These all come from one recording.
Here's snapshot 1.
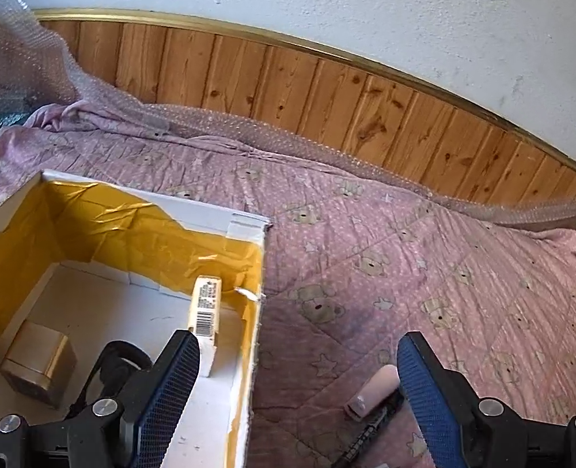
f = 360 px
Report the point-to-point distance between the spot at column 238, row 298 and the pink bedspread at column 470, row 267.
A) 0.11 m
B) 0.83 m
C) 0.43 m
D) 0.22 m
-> C) 0.43 m
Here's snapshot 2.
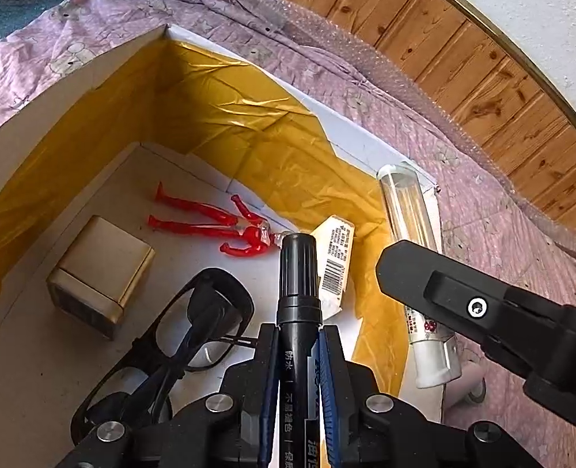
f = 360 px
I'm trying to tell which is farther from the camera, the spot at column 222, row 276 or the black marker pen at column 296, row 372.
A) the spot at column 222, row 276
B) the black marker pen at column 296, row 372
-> A) the spot at column 222, row 276
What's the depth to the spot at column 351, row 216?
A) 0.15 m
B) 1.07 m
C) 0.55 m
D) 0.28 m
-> D) 0.28 m
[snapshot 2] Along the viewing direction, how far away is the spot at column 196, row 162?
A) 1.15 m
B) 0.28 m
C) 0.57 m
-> B) 0.28 m
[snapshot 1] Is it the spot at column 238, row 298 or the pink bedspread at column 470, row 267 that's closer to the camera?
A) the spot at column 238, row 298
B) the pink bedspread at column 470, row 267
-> A) the spot at column 238, row 298
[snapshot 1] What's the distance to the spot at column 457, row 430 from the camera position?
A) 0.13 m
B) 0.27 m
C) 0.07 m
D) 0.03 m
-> C) 0.07 m
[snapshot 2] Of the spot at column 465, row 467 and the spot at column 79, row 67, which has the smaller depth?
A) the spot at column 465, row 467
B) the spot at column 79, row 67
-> A) the spot at column 465, row 467
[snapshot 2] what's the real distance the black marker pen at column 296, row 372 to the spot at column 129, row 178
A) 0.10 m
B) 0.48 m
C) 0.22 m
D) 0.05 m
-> C) 0.22 m
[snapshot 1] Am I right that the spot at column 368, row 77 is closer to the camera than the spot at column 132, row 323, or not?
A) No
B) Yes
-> A) No
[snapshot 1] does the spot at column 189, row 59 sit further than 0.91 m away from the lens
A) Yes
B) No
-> B) No
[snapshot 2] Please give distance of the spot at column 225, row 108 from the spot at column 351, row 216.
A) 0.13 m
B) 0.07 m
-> A) 0.13 m
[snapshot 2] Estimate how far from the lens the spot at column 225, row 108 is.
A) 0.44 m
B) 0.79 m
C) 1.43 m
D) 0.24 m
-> D) 0.24 m
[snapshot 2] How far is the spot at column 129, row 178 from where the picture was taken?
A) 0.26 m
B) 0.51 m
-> A) 0.26 m
